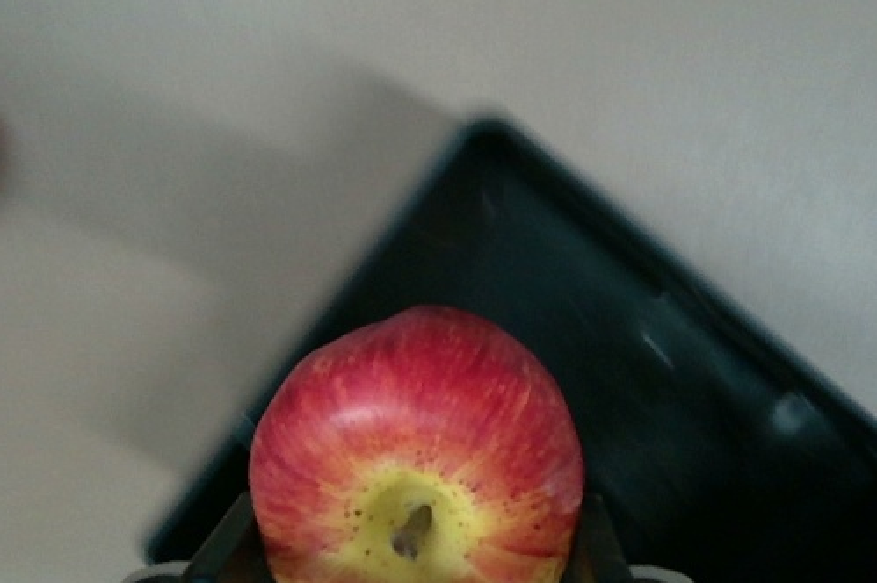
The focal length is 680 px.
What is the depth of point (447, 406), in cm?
13.0
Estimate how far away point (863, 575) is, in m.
0.380
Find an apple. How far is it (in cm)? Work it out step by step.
Position in the image: (415, 452)
Edges: (265, 551), (574, 428)
Apparent span = sqrt((574 - 265)**2 + (551 - 428)**2) = 333 px
Real span ~ 6.7 cm
Distance from the camera = focal length * real span / apparent span = 680 * 6.7 / 333 = 13.7 cm
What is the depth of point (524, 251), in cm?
35.4
